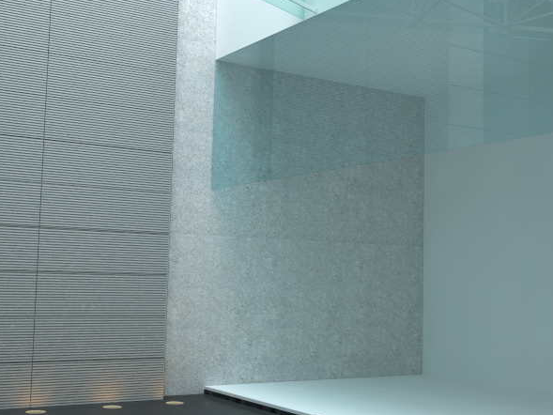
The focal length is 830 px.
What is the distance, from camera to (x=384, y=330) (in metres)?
7.63

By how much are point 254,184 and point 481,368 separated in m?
2.53

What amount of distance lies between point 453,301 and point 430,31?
354cm

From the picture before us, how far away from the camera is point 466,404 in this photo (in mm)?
5979

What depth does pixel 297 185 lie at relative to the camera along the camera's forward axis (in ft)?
23.7

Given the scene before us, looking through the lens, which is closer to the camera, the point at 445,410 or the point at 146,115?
the point at 445,410

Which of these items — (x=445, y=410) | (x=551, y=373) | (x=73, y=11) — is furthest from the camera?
(x=551, y=373)

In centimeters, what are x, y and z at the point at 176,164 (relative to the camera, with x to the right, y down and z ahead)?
(-80, -34, 662)

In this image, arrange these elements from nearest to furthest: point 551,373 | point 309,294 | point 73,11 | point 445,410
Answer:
point 445,410 < point 73,11 < point 551,373 < point 309,294

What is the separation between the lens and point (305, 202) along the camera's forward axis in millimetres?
7257

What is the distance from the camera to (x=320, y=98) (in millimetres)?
5519

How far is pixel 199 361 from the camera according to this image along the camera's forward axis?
663 centimetres

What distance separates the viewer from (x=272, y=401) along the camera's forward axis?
5894mm

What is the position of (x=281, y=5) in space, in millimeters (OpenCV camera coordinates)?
(31, -1345, 5518)

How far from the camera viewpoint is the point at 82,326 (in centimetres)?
595

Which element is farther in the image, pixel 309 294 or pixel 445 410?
pixel 309 294

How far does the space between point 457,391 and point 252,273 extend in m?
1.91

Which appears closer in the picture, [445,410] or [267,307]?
[445,410]

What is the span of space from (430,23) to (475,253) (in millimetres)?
3207

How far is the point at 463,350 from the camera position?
7416 mm

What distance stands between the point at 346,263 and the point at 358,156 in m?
2.47

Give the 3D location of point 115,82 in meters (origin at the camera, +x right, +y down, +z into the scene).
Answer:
(-1.20, -0.93, 6.18)

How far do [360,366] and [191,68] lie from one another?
3.03 meters
